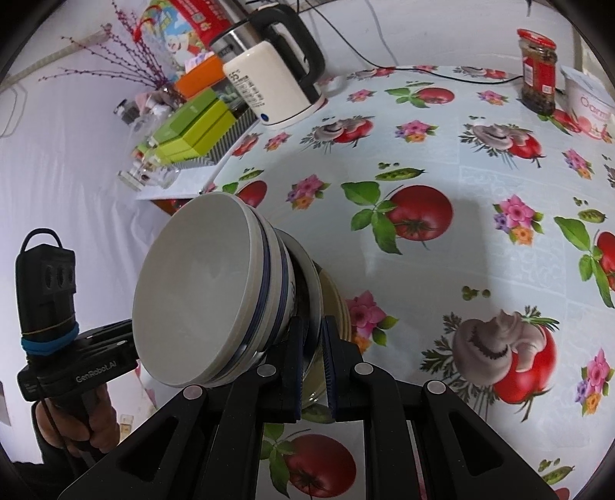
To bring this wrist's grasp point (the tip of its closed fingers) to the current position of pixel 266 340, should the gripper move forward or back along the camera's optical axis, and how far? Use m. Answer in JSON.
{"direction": "back", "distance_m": 0.029}

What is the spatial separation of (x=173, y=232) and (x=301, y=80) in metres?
0.36

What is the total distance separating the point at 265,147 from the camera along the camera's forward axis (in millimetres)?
398

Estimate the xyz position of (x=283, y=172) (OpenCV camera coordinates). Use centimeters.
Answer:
(-3.4, -13.1, 33.2)

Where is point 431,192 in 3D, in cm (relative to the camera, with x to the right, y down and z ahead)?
(12.5, -7.0, 20.8)

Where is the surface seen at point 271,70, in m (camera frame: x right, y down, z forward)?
(-0.060, -0.326, 0.304)

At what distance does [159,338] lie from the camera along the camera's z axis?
4.73 inches

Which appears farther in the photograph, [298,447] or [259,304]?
[298,447]

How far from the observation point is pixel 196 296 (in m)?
0.15

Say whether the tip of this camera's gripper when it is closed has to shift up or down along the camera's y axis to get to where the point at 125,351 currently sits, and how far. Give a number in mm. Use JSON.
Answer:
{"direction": "down", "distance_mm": 20}

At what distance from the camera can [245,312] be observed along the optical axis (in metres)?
0.09

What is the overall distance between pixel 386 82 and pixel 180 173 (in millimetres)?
608

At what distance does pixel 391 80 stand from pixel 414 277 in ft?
1.33

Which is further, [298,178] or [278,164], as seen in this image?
[278,164]

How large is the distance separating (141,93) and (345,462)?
1.25 metres

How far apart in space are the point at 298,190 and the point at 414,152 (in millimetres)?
156

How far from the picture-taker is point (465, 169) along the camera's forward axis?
0.20m

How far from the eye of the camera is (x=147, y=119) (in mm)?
565

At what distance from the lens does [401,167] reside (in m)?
0.24

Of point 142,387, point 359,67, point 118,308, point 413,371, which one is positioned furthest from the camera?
point 118,308

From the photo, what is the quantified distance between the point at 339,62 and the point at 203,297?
0.69 m

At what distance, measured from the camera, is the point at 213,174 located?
474 mm

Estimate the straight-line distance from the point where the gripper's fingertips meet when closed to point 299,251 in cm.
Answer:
4.5

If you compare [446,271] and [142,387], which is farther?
[142,387]

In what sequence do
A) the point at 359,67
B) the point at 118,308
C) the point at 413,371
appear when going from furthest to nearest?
the point at 118,308 > the point at 359,67 > the point at 413,371

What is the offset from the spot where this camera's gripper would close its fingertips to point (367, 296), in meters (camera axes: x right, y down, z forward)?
(0.051, -0.007, 0.068)

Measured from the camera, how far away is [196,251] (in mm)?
149
